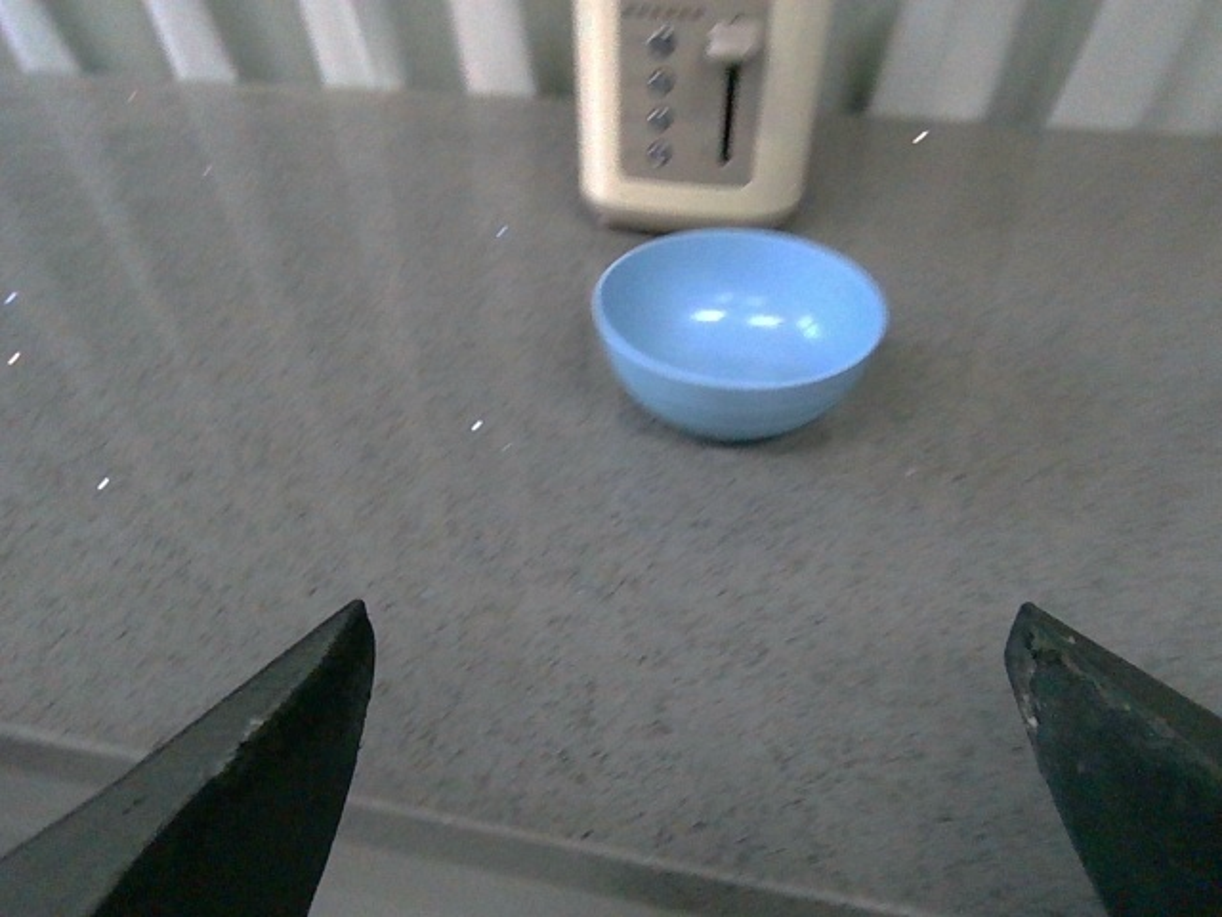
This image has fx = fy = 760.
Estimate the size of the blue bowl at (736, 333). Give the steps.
Real size ≈ 12.3 cm
Edges: (600, 335), (883, 335)
Size in pixels = 883 - 600 = 283 px
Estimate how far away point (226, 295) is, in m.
0.480
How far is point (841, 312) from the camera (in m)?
0.373
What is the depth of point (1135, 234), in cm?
51.5
